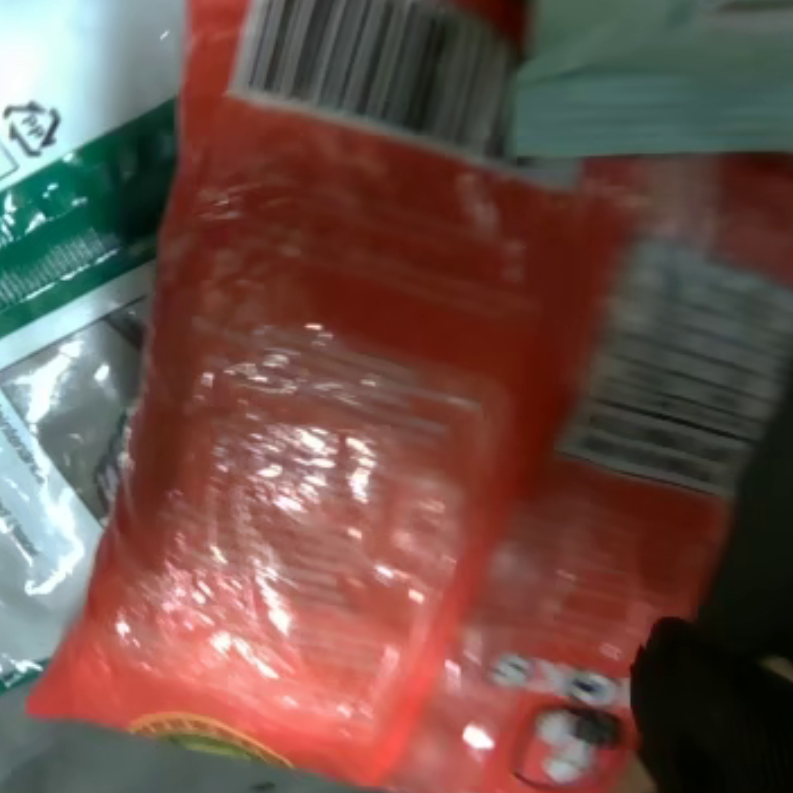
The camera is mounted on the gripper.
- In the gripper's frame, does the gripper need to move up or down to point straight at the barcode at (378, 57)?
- Up
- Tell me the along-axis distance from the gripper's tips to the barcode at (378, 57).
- Roughly 3 cm
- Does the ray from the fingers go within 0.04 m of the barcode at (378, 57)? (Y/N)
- N
